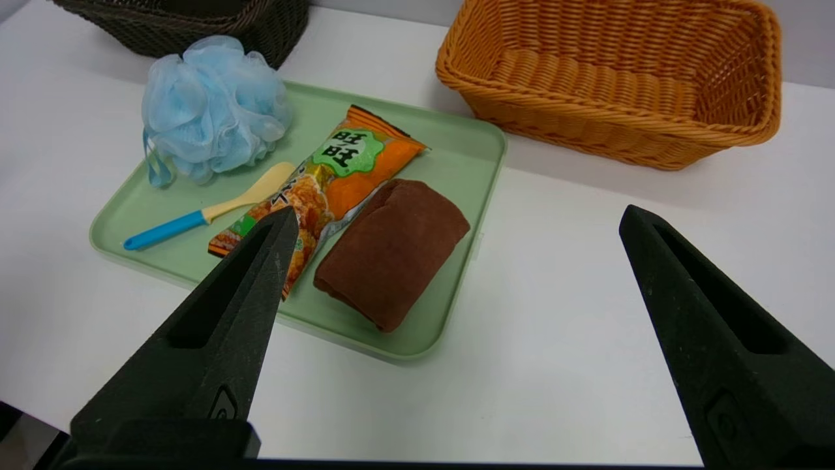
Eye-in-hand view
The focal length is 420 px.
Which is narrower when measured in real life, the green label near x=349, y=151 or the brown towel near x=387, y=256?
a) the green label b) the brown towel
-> a) the green label
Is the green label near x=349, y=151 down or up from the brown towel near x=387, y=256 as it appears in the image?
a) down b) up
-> b) up
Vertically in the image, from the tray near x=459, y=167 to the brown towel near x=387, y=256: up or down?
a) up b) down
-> b) down
